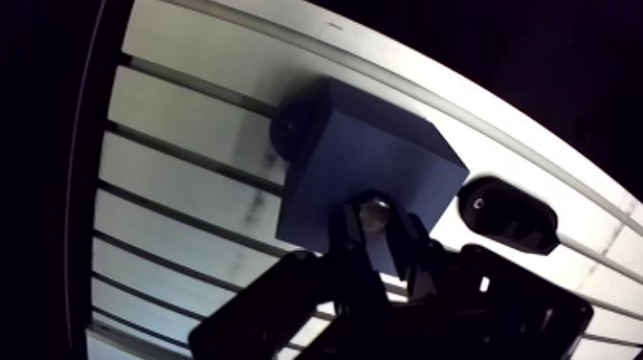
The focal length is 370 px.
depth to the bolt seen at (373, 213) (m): 0.173
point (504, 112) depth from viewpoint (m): 0.230
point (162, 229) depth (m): 0.270
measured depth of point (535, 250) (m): 0.238
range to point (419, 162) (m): 0.166
